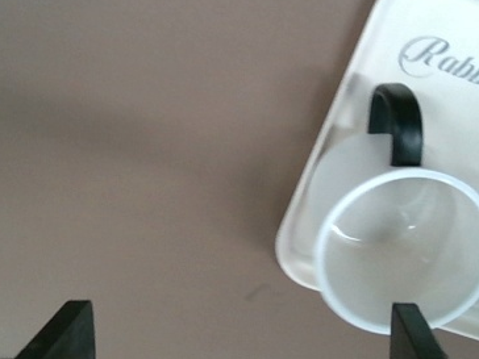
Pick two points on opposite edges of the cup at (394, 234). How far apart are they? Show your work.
Physical span ≈ 11.7 cm
Opposite edges: (334, 146), (451, 318)
Span in the image = √((451 − 334)² + (318 − 146)²) = 208 px
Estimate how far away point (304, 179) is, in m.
0.331
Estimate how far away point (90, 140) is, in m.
0.327
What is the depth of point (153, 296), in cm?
36.3
